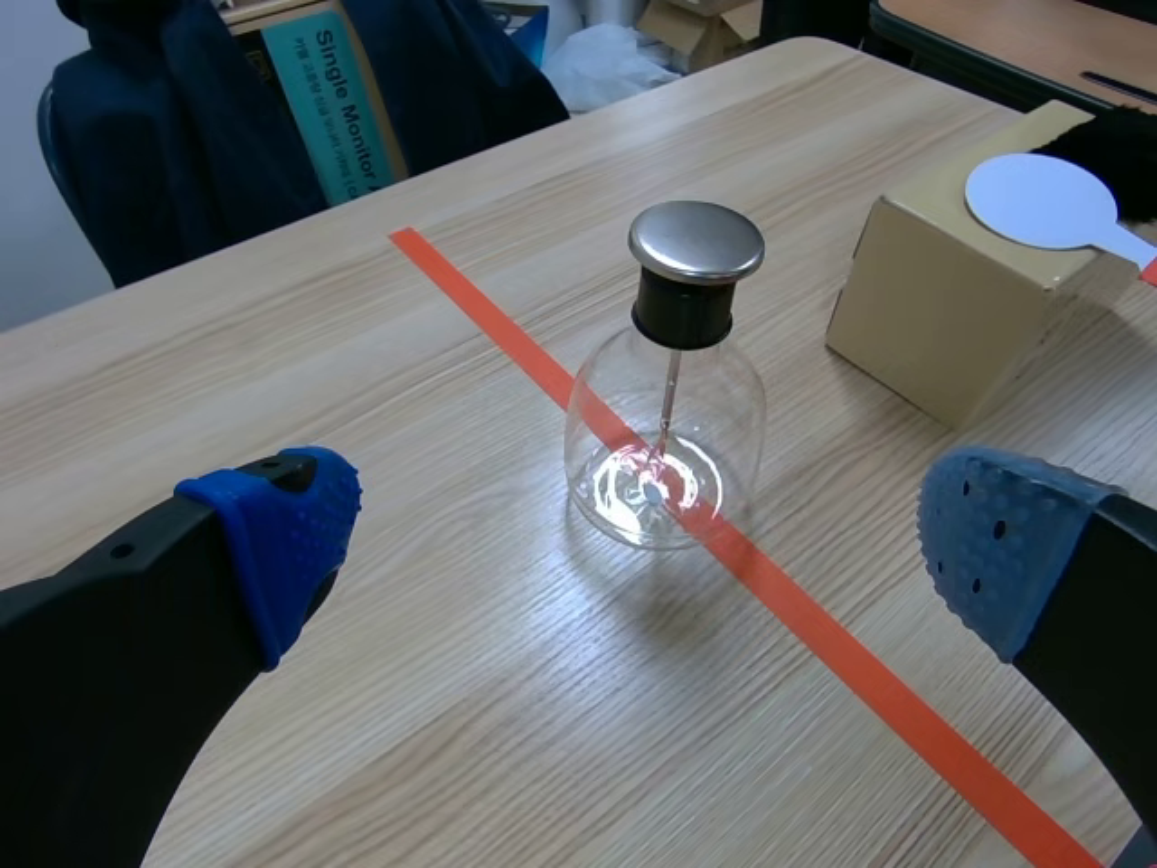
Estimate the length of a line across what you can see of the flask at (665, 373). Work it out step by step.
Actual span ~ 7.7 cm
Edge pixels: (587, 363), (761, 387)
Span in pixels = sqrt((761 - 587)**2 + (387 - 363)**2) = 176 px
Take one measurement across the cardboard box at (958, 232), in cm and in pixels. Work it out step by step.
Actual span ~ 10.3 cm
Edge pixels: (912, 177), (1044, 333)
Span in pixels = sqrt((1044 - 912)**2 + (333 - 177)**2) = 204 px
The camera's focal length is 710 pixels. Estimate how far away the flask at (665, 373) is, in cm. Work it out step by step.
Depth = focal length * actual span / span in pixels = 710 * 7.7 / 176 = 31.1 cm
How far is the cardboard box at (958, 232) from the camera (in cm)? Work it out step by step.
Depth = focal length * actual span / span in pixels = 710 * 10.3 / 204 = 35.8 cm
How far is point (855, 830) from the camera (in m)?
0.271
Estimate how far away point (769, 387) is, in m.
0.420
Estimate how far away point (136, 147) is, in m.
0.525
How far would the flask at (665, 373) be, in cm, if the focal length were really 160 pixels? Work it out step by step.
Depth = focal length * actual span / span in pixels = 160 * 7.7 / 176 = 7.0 cm
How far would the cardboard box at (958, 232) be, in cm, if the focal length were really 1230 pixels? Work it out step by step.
Depth = focal length * actual span / span in pixels = 1230 * 10.3 / 204 = 62.1 cm
